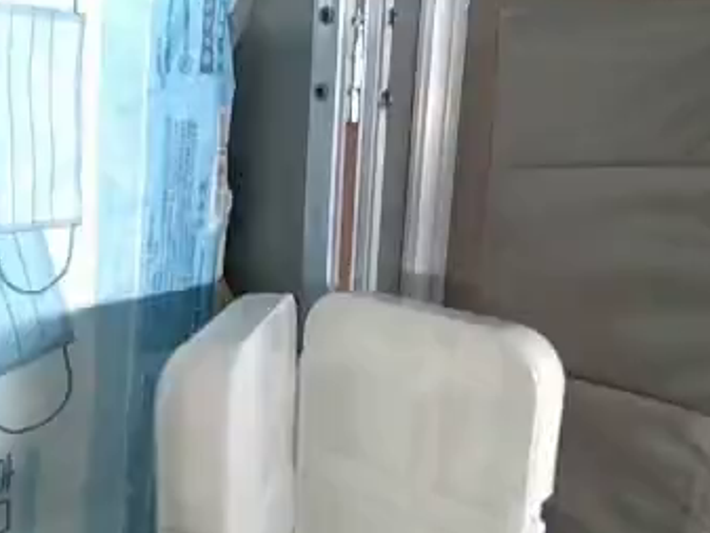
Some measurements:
The 3D distance between the surface at (331,213) and the surface at (616,30) comes to 9.0 centimeters.
The surface at (127,428) lies at roughly 21.8 centimeters from the camera.
Between the surface at (1,161) and the surface at (180,199), the object deeper in the scene is the surface at (180,199).
Along the camera's viewing axis, the surface at (658,317) is 22.1 centimeters out.
